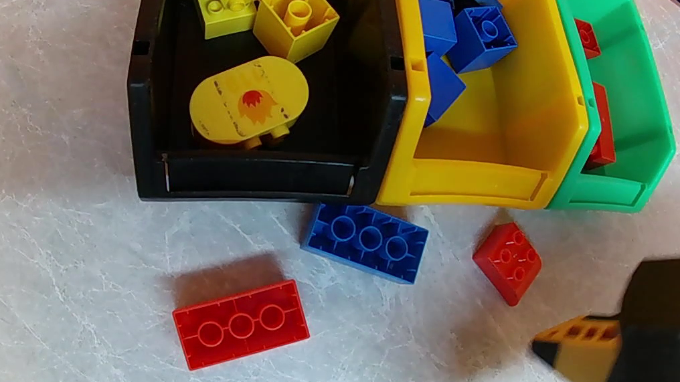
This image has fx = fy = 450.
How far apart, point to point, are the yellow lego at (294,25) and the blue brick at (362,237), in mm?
121 millimeters
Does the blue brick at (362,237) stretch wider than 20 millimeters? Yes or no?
Yes
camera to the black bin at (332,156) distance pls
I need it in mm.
216 millimeters
